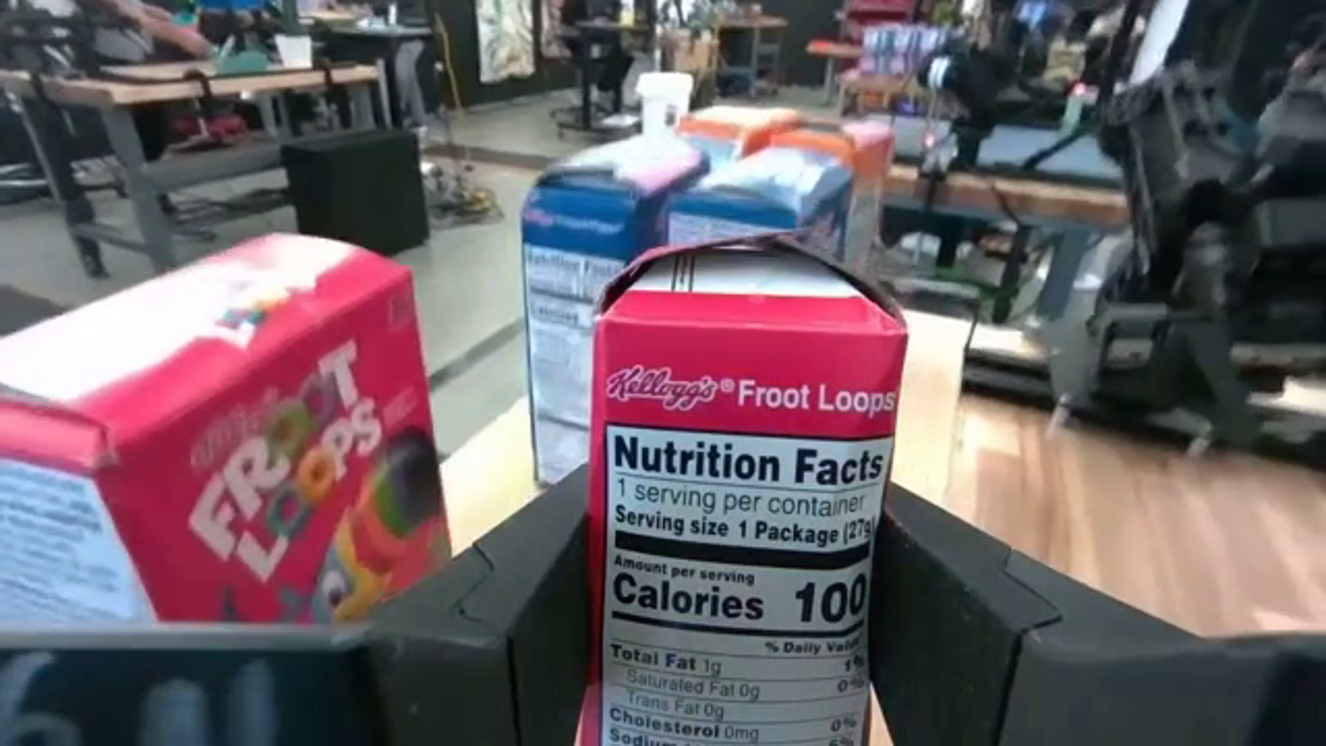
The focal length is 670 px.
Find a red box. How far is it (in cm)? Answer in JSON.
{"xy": [748, 340], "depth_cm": 7.8}
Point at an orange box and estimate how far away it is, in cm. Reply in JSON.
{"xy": [726, 131], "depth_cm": 32.3}
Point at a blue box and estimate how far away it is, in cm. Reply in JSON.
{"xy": [780, 189], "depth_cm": 20.1}
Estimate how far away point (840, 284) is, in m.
0.088
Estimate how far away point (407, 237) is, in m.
3.474
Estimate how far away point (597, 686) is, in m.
0.089
